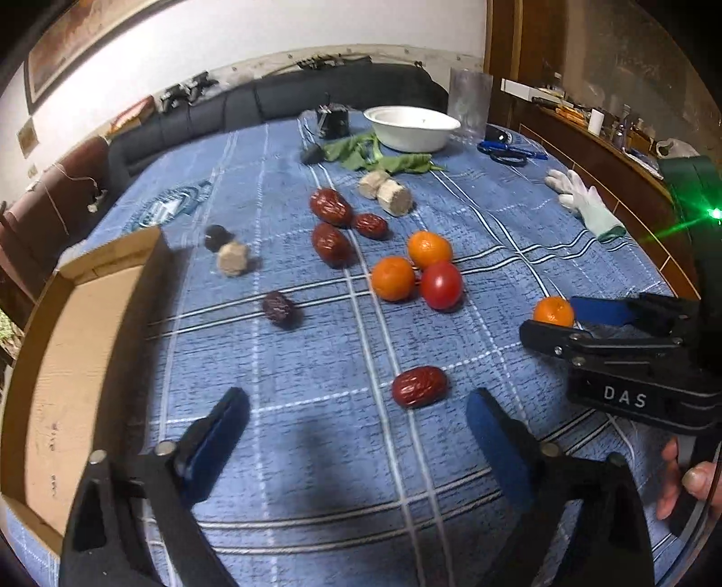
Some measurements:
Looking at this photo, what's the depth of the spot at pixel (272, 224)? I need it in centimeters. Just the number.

25.1

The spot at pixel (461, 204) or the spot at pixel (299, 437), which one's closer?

spot at pixel (299, 437)

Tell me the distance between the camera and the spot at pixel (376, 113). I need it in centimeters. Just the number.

36.6

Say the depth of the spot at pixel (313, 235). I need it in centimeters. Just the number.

21.0

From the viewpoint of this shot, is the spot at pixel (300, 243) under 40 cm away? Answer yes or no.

Yes

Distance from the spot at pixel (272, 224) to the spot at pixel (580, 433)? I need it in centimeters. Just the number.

30.5

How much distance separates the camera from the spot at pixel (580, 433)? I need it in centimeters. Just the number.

12.1

